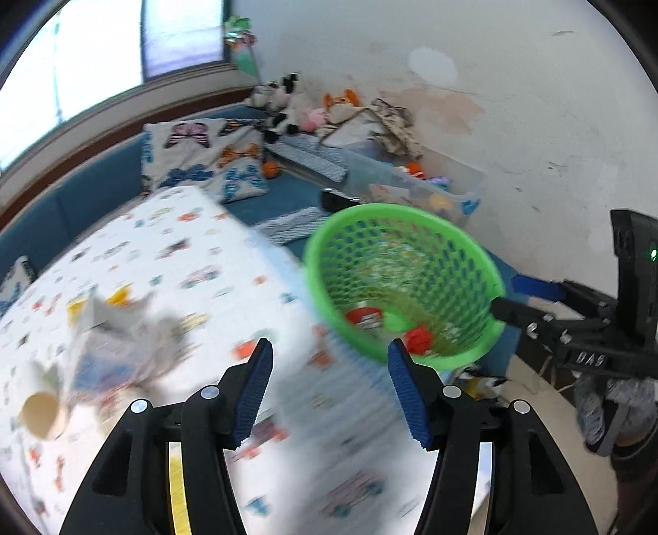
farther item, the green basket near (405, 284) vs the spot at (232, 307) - The green basket near (405, 284)
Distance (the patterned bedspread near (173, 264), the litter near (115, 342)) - 19.0 cm
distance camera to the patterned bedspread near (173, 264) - 30.1 cm
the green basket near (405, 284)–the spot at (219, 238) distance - 34.0 cm
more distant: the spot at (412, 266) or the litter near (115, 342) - The spot at (412, 266)
